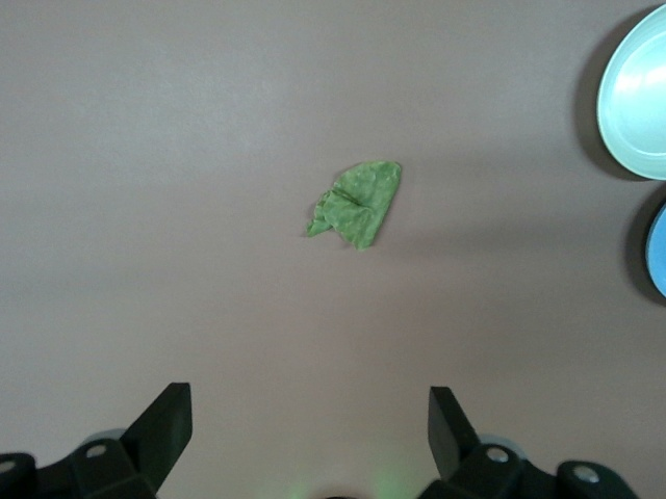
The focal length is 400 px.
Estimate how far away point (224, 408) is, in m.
0.615
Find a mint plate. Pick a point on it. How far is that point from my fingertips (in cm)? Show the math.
Where the fingertips would meet: pixel (310, 406), depth ≈ 16.4 cm
Mint plate: pixel (634, 104), depth ≈ 47.3 cm
Ahead = object depth - fingertip depth = 47.3 - 16.4 = 30.9 cm
Right of the fingertips ≈ 36.3 cm
Down from the fingertips ≈ -23.9 cm
Distance = √(ahead² + right² + down²) = √(30.9² + 36.3² + (-23.9)²) = 53.3 cm
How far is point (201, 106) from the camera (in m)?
0.493
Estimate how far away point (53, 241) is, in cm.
54.6
